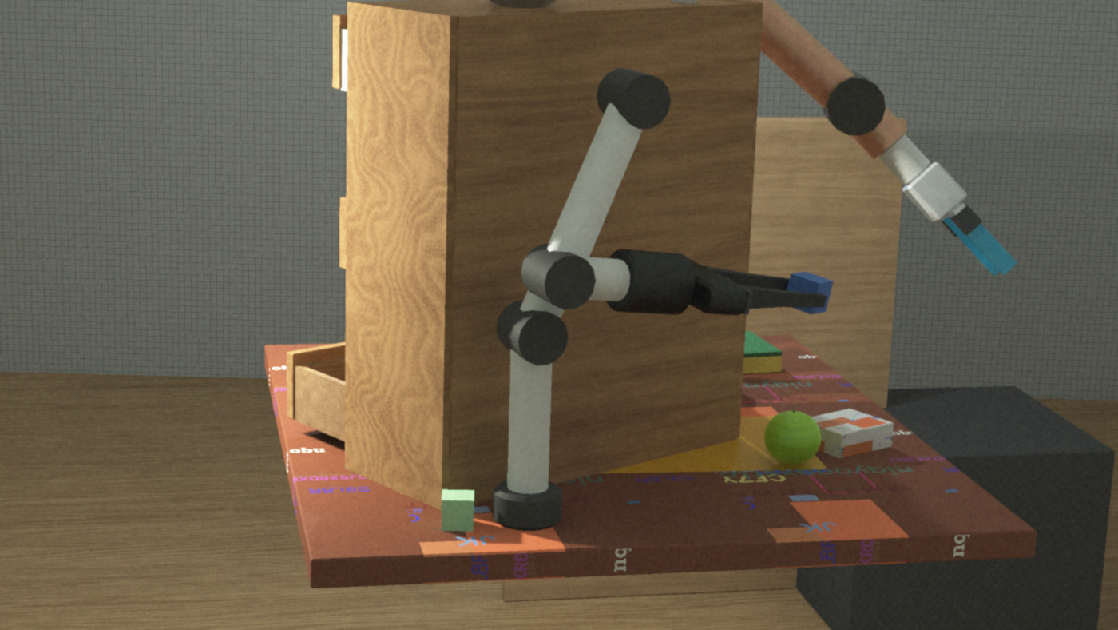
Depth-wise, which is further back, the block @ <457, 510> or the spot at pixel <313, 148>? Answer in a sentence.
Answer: The spot at pixel <313, 148>, it's more distant.
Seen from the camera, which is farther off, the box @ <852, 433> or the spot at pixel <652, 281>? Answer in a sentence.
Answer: The box @ <852, 433>, it's more distant.
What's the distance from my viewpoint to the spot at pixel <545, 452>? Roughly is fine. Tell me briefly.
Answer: Estimated at 6 ft.
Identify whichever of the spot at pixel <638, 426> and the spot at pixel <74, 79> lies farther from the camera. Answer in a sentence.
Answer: The spot at pixel <74, 79>, it's more distant.
